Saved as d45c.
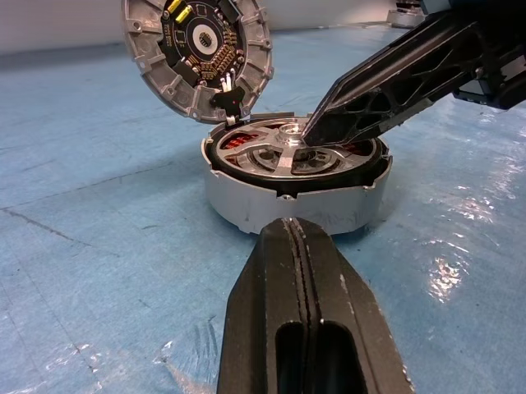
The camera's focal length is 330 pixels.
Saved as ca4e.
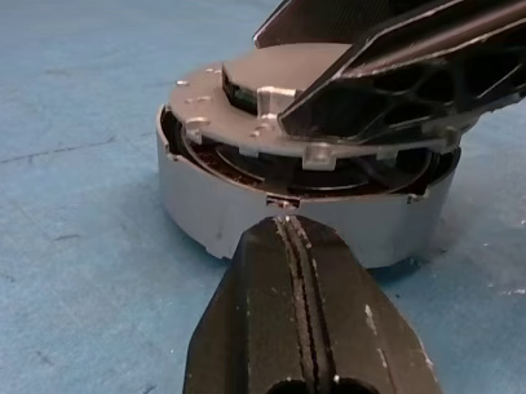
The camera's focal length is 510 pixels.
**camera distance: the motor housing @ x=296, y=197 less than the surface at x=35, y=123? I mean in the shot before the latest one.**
yes

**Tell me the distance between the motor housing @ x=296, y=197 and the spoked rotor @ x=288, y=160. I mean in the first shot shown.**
approximately 23 millimeters

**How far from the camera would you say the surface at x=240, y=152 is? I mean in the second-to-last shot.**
approximately 154 millimeters

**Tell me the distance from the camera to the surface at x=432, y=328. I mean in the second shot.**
approximately 135 millimeters

